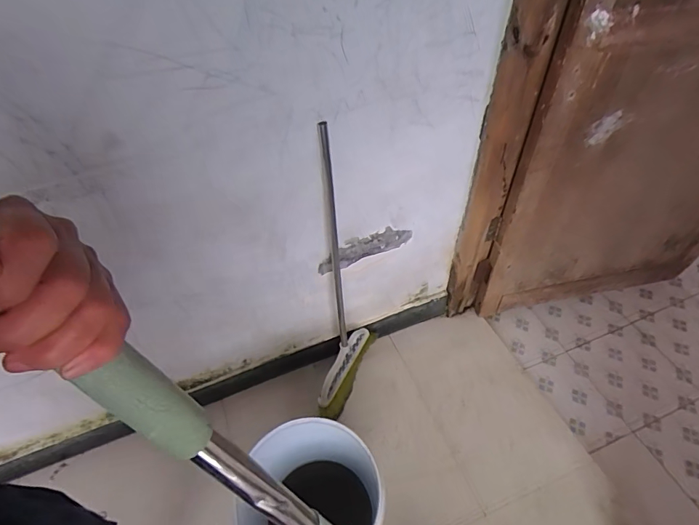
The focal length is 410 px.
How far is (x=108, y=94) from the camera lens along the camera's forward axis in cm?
62.2

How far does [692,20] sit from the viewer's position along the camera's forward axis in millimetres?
769

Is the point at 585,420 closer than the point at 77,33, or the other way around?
the point at 77,33

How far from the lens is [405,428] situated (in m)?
1.218

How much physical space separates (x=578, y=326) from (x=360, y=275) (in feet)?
2.828

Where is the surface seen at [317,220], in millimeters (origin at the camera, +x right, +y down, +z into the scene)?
(-75, -98, 950)

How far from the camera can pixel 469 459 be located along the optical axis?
1.147 metres

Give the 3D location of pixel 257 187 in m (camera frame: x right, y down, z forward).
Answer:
(-0.188, -0.154, 0.834)

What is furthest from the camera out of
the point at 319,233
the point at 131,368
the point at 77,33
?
the point at 319,233

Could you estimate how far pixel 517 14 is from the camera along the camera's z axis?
730 millimetres

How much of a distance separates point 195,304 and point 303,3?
68.6 cm

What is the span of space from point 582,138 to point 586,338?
0.791 metres

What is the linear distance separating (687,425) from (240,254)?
139.2 centimetres

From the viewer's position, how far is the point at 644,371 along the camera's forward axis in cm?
133.8

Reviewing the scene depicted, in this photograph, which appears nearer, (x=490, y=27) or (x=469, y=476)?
(x=490, y=27)

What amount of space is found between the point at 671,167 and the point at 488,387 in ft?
2.608

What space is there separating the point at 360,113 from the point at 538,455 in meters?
1.028

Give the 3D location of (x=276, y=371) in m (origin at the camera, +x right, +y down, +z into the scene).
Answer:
(-0.236, 0.353, 1.313)

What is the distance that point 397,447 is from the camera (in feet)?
3.869

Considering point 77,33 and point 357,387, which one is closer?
point 77,33

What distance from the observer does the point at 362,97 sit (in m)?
0.790

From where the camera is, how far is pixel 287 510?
13.08 inches

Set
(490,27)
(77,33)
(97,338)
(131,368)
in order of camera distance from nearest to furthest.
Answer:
(97,338), (131,368), (77,33), (490,27)
